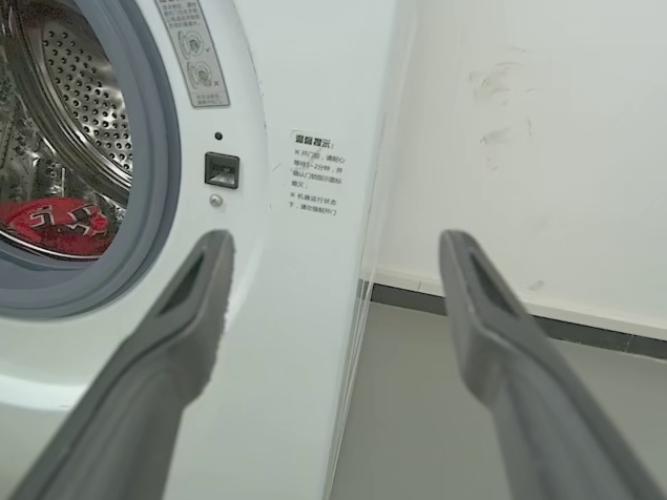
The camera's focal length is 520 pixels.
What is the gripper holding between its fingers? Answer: Nothing
I'd like the distance from the camera to pixel 589,119. (Unit: centimeters) Answer: 82.5
How far from the camera would you say pixel 488,191 is? (Unit: centimeters) Answer: 91.8
Compared with the spot at 53,225, is pixel 318,162 closer to the camera? Answer: yes
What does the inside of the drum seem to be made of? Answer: It seems to be made of shiny metal with many small holes.
Is the camera closer to pixel 113,32 than to pixel 440,477? Answer: yes
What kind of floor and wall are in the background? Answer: There is a plain grey floor and a white wall with some scuff marks.
